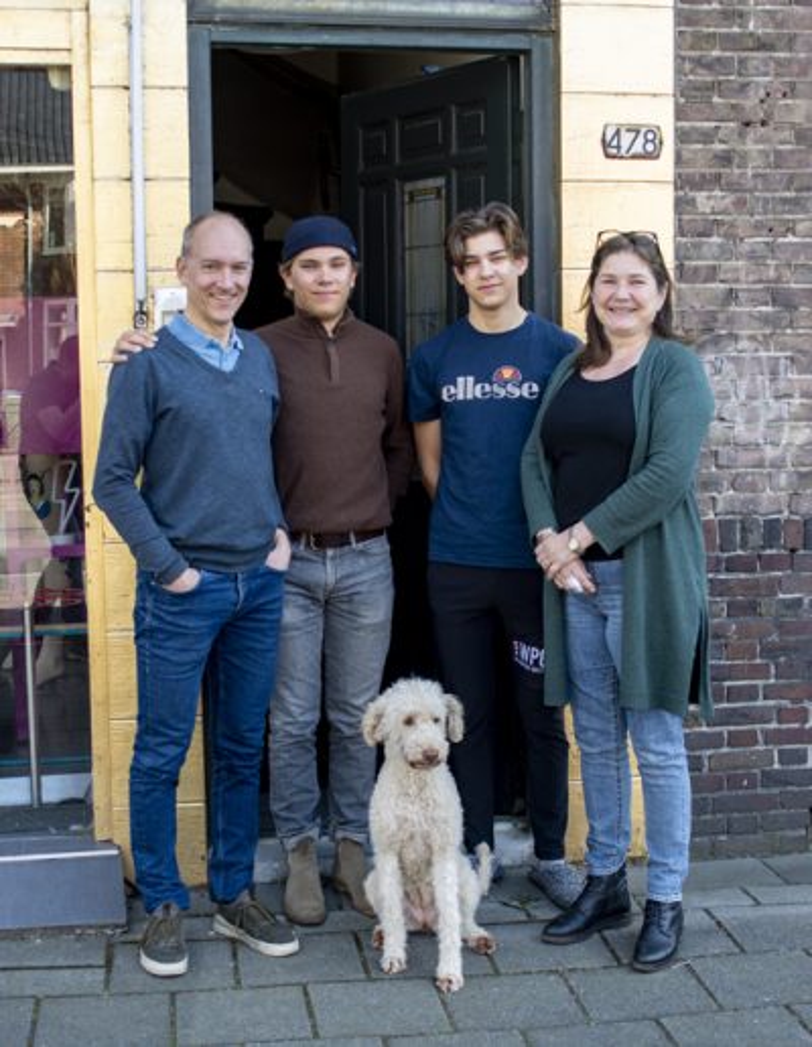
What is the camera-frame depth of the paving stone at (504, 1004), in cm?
418.4
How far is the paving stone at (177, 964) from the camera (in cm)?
439.1
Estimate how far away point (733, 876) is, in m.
5.254
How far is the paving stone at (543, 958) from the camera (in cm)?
451.6
